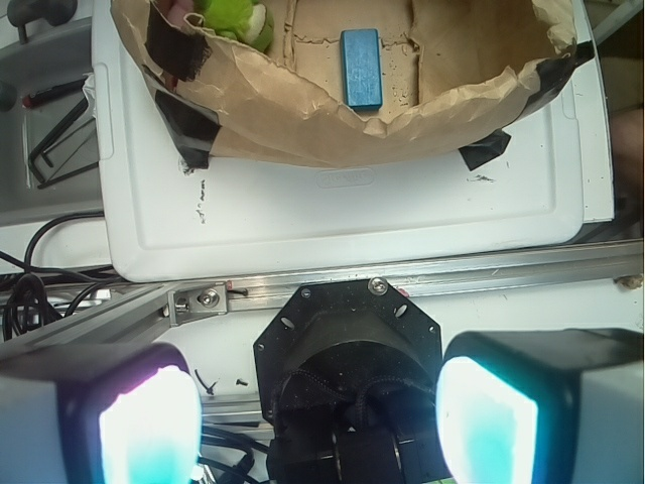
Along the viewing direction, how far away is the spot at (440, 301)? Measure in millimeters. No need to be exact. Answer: approximately 288 millimetres
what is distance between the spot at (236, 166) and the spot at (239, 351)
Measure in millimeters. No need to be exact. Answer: approximately 163 millimetres
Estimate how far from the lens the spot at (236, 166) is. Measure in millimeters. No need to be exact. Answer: approximately 289 millimetres
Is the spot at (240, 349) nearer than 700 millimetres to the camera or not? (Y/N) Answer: Y
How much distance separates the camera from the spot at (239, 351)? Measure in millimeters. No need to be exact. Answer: approximately 295 millimetres
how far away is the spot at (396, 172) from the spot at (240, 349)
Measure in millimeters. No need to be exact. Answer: approximately 208 millimetres
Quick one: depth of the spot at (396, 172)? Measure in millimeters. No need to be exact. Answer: approximately 287 millimetres
